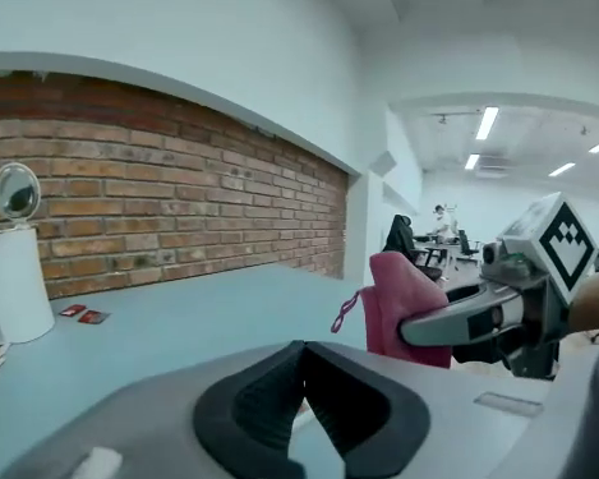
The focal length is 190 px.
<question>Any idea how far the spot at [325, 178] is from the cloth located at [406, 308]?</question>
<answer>52.3in</answer>
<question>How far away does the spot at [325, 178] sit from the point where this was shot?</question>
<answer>53.9in</answer>
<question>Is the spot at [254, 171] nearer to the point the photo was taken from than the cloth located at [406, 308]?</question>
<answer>no</answer>
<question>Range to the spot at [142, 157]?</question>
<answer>20.3in</answer>
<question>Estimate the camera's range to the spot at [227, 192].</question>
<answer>31.0in</answer>
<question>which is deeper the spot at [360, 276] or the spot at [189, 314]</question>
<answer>the spot at [360, 276]</answer>
